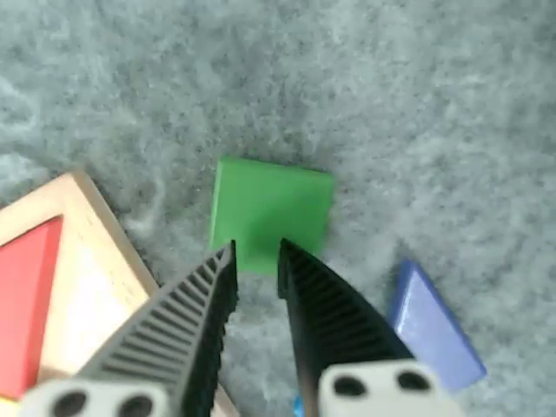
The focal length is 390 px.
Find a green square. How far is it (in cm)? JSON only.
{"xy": [265, 203], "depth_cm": 11.9}
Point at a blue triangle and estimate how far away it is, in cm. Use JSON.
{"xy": [421, 321], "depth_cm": 12.6}
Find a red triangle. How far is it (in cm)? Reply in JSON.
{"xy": [28, 258], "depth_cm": 12.6}
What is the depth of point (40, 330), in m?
0.137
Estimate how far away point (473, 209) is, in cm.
12.5
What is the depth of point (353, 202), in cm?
12.7
